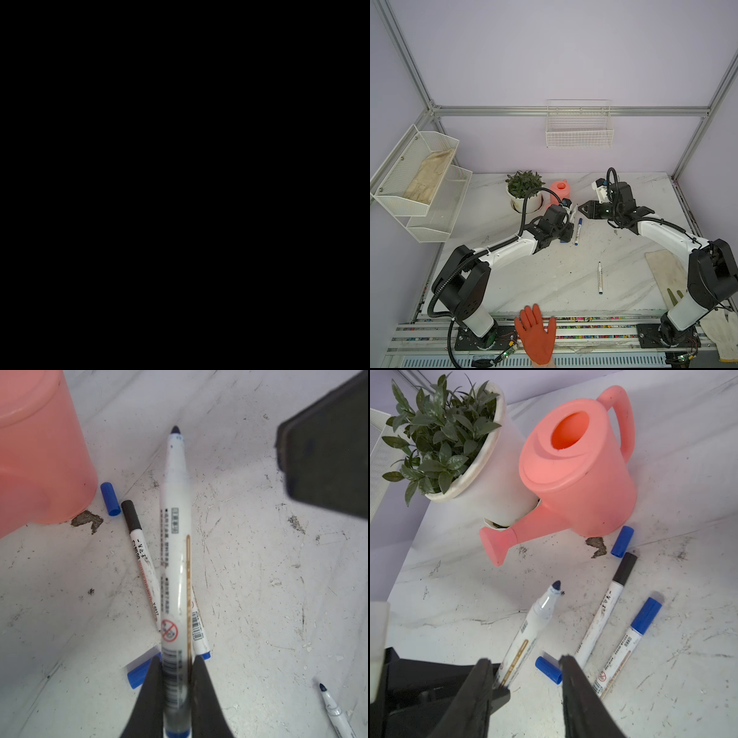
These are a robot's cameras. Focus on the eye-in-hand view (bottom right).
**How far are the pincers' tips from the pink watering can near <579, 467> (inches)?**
Approximately 5.9 in.

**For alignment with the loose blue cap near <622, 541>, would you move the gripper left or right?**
Right.

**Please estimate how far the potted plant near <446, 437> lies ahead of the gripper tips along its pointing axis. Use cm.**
Approximately 19.6 cm.

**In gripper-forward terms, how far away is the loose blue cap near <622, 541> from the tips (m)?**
Approximately 0.160 m.

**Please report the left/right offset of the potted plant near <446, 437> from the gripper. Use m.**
0.081 m to the left.

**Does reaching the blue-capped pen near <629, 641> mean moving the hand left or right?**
Right.

